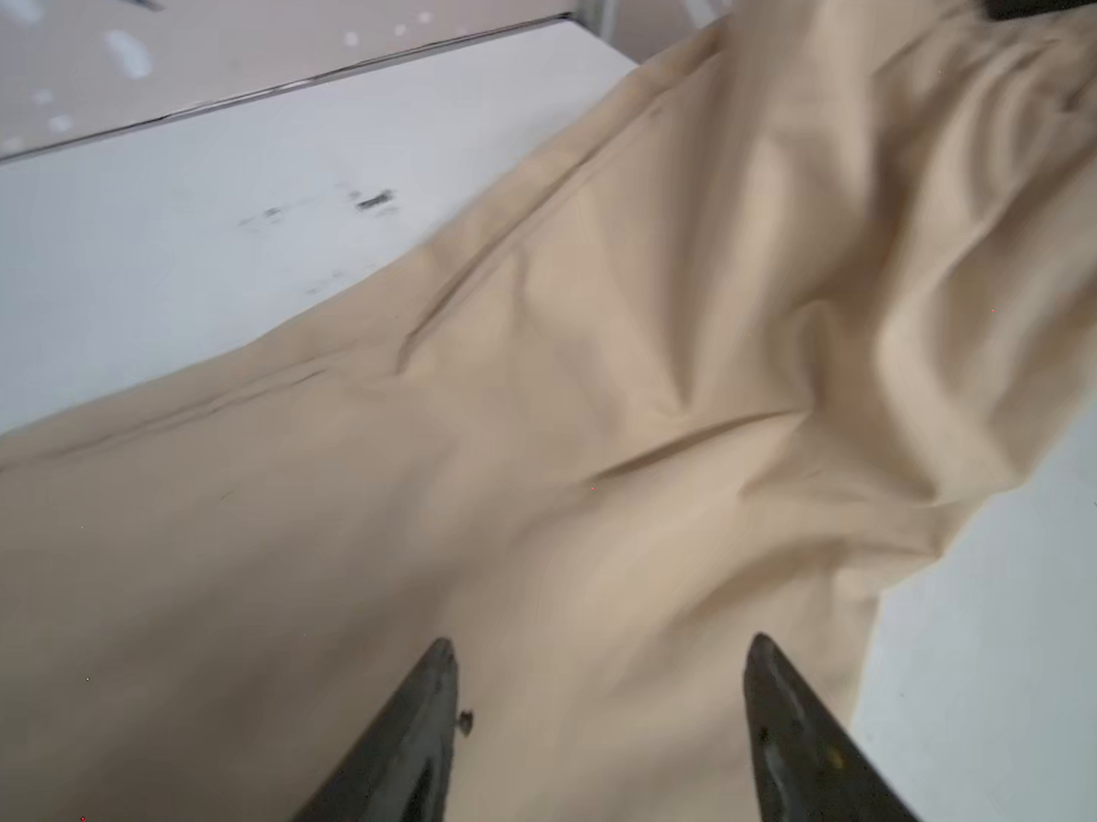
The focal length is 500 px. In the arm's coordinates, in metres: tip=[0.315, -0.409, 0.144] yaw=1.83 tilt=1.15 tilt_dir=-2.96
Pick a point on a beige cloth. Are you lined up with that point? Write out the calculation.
Beige cloth: pixel (583, 398)
Going straight down, the gripper lands at: (537, 731)
Gap right in the picture ≈ 0.015 m
Gap up in the picture ≈ 0.133 m
Picture right, in the arm's axes = (cos(yaw), sin(yaw)) = (cos(1.83), sin(1.83)) = (-0.256, 0.967)
Picture up, in the arm's axes = (-sin(yaw), cos(yaw)) = (-0.967, -0.256)
Move = gap right × picture right + gap up × picture up = 0.015 × (-0.256, 0.967) + 0.133 × (-0.967, -0.256) = (-0.132, -0.020) m
New position = tip + move = (0.315, -0.409) + (-0.132, -0.020) = (0.183, -0.429) m
Distance to move = √((-0.132)² + (-0.020)²) = 0.134 m
Lined up (within 0.02 m)? 0.134 ≥ 0.02, so no
